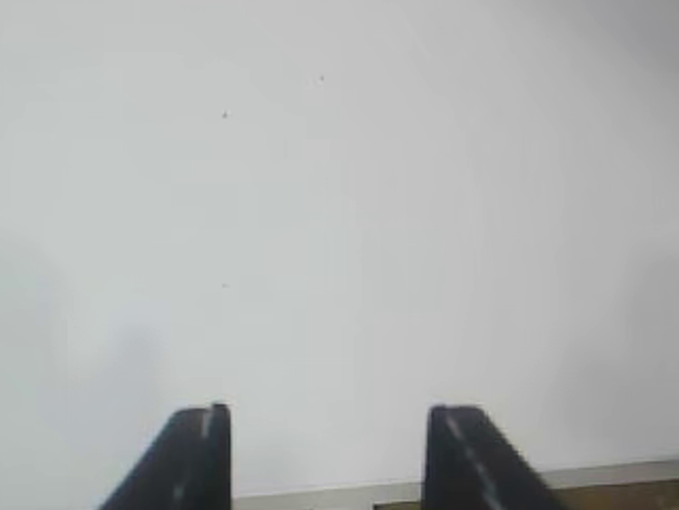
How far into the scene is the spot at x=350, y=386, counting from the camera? about 359mm
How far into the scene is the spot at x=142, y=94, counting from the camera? about 439mm
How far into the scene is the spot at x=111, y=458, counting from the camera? about 349mm
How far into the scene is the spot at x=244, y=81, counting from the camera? about 439mm
